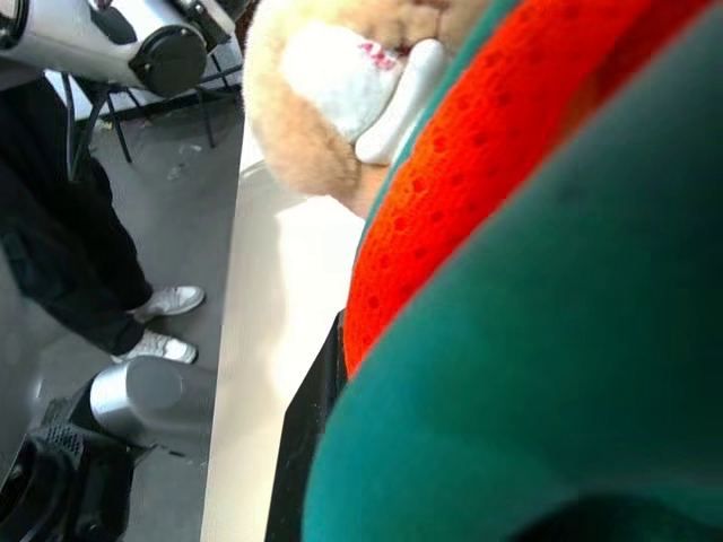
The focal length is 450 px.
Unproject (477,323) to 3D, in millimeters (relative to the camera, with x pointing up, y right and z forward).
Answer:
(-7, 17, 62)

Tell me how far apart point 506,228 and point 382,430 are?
0.03 meters

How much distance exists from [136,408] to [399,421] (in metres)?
0.38

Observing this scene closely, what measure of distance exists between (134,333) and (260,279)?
3.512 ft

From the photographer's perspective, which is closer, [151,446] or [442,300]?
[442,300]

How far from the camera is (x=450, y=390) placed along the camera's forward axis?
0.06 meters

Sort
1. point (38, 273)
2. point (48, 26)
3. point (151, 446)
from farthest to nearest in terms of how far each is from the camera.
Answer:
point (38, 273)
point (151, 446)
point (48, 26)

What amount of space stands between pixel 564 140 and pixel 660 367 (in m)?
0.03

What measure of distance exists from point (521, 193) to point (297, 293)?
0.29 m

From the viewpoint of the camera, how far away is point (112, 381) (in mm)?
384

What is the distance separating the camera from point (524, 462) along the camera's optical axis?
0.203ft

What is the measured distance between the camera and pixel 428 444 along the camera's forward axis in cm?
6.3

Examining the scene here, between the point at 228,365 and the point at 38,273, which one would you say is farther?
the point at 38,273

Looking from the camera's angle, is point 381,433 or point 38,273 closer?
point 381,433

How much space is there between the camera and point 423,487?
0.06 m

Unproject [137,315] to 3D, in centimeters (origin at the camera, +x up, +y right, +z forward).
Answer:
(-14.1, -68.4, 138.9)

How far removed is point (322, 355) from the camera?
0.289 feet

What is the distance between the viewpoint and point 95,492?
0.30 meters

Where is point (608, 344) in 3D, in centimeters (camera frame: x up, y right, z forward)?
(-1.0, 3.3, 5.8)

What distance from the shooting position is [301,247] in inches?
14.90

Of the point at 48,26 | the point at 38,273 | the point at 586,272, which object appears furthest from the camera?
the point at 38,273

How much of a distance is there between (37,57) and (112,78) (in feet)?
0.14

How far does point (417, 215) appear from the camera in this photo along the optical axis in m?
0.07
